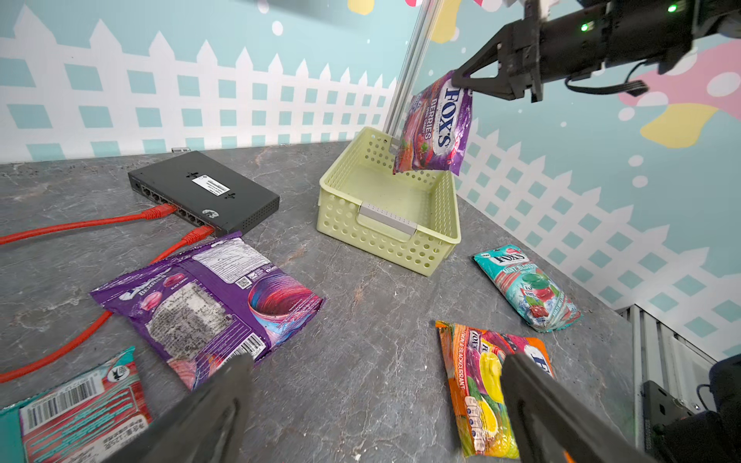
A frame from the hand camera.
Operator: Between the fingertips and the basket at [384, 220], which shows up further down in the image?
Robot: the fingertips
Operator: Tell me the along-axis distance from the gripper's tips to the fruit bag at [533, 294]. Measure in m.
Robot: 0.256
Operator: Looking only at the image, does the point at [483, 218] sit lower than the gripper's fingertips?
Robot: no
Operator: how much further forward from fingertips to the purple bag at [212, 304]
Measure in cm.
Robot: 12.5
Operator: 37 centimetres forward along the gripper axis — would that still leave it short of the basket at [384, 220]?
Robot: no
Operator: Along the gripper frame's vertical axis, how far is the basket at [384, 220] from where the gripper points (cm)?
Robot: down 6.2
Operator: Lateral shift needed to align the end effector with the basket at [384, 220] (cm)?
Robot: right 1.4
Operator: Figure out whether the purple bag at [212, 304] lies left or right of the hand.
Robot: left
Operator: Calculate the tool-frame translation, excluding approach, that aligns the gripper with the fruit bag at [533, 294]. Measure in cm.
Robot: right 25.3; down 19.1
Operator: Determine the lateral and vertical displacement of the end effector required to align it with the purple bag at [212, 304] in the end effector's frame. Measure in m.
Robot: left 0.154; down 0.087
